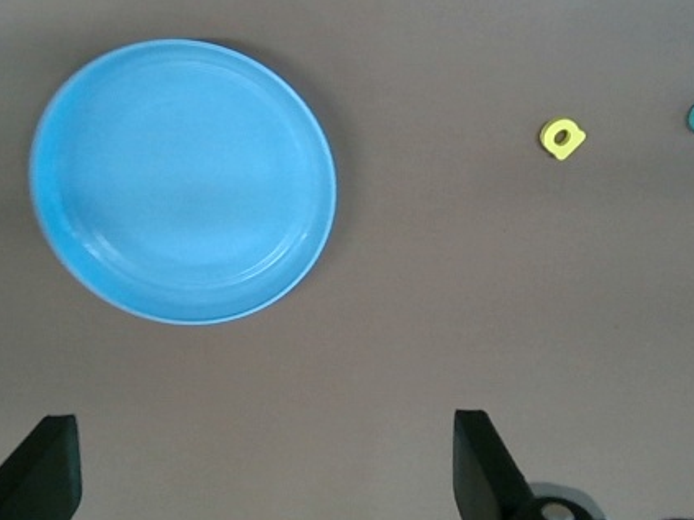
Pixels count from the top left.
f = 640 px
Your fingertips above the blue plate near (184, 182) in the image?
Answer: nope
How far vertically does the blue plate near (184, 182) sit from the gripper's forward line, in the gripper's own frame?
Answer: up: 4.2 centimetres
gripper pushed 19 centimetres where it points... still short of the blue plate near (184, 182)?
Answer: yep
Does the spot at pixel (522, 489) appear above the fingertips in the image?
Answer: nope
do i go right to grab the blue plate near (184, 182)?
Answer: nope
